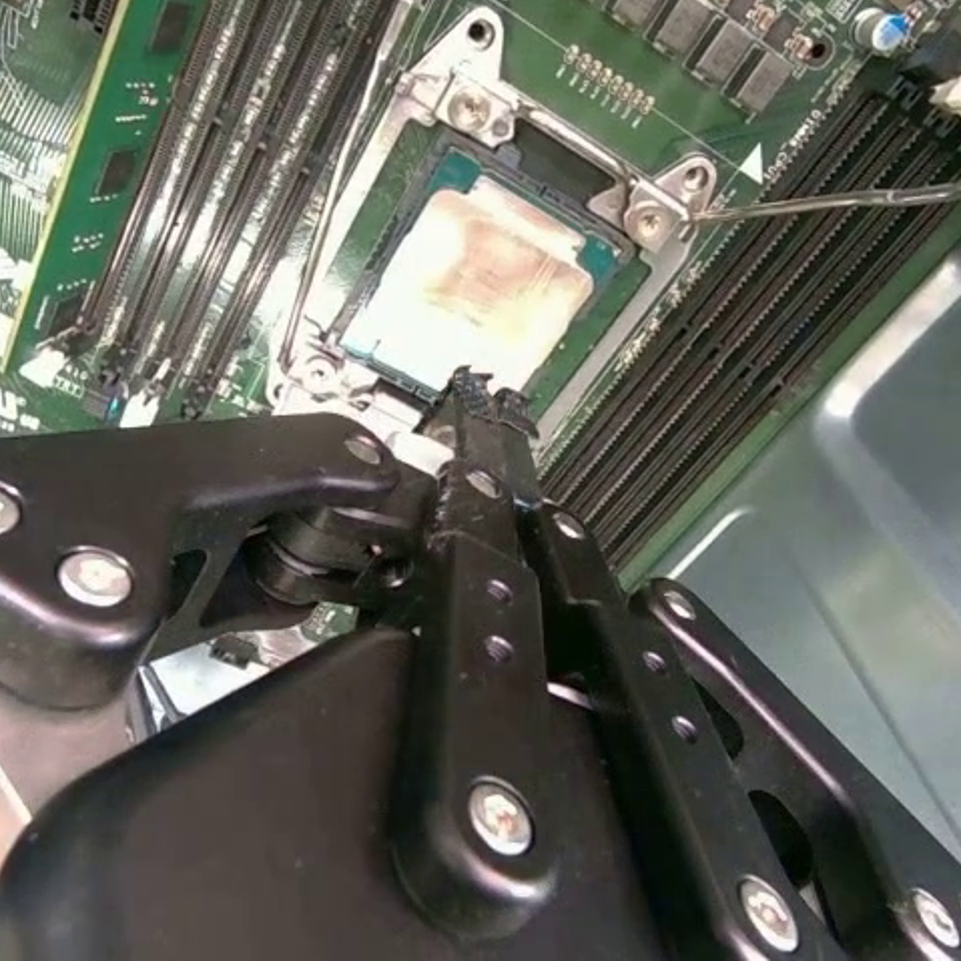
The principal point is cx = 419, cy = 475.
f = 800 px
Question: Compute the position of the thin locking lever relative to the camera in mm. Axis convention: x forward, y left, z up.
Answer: [170, -96, 61]

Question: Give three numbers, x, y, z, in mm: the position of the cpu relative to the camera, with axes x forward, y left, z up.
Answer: [179, -12, 44]

